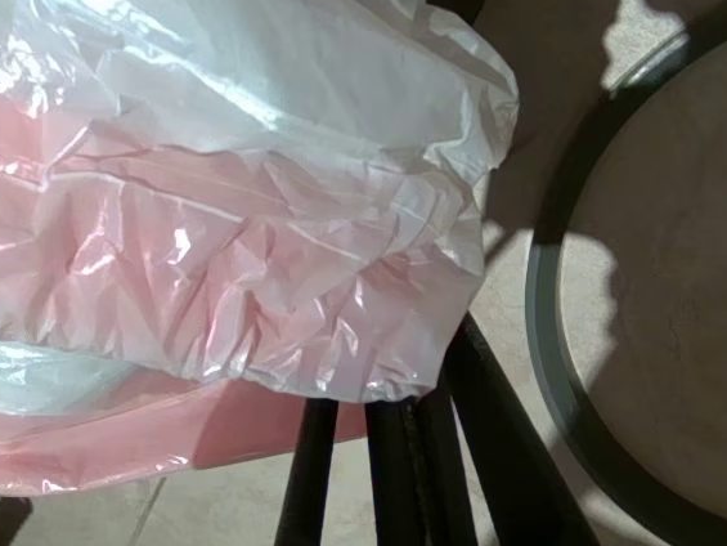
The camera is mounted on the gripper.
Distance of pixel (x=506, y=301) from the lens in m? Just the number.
0.387

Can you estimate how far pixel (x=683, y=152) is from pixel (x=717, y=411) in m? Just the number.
0.113

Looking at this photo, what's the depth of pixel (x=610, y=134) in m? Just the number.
0.351

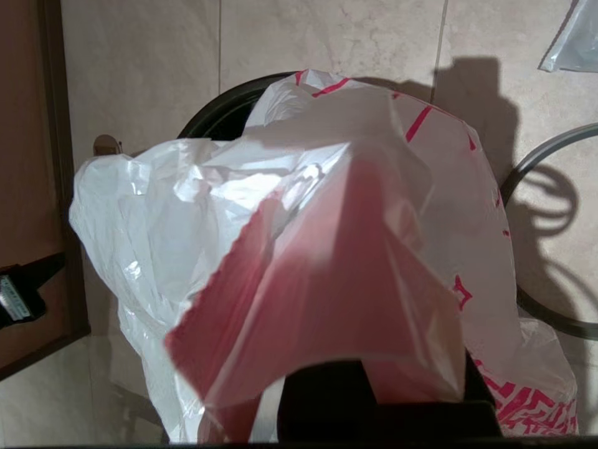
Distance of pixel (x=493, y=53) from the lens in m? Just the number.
0.457

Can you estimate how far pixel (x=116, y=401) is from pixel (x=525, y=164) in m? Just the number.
0.796

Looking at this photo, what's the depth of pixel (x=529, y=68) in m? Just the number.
0.445

